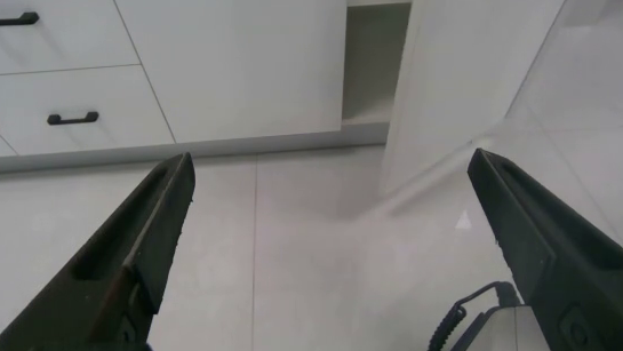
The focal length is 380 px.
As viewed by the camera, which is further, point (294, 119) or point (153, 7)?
point (294, 119)

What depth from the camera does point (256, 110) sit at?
2.750 feet

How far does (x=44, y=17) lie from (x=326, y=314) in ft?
2.458

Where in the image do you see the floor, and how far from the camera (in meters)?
(284, 255), 0.820 meters

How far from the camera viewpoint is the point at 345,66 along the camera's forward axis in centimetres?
102.8

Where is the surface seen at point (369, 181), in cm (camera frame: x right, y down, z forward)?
(14.5, 1.5, 95.3)

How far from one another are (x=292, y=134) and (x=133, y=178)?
0.433 metres

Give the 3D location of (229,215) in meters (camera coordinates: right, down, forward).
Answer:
(-0.199, 0.096, 0.887)

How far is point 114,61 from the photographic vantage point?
71.1cm

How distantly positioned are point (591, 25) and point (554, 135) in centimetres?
71.5

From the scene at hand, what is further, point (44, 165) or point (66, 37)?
point (44, 165)

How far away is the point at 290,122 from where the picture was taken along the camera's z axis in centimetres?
87.5

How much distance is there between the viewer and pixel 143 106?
2.621ft

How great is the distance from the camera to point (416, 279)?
786 mm

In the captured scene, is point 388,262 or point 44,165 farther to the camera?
point 44,165

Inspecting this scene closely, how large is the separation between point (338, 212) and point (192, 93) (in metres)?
0.424

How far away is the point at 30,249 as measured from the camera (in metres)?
0.826

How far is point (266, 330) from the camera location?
0.717 m
